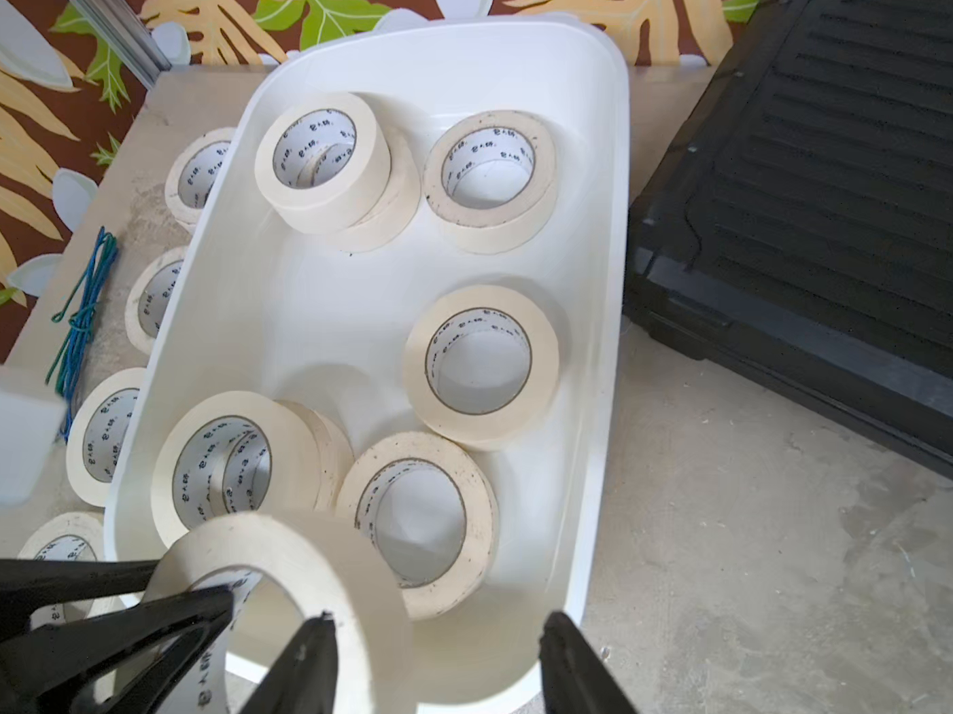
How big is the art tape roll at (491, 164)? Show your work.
Physical size ≈ 11.0 cm
Opposite edges: (435, 212), (555, 148)
Apparent size = √((555 - 435)² + (212 - 148)²) = 136 px
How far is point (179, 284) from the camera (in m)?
0.365
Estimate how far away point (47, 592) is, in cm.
16.0
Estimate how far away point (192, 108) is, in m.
0.585
